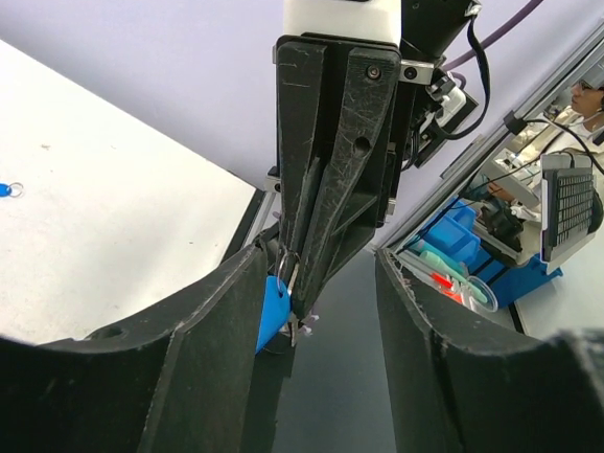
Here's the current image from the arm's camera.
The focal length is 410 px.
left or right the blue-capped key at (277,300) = left
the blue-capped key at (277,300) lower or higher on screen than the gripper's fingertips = lower
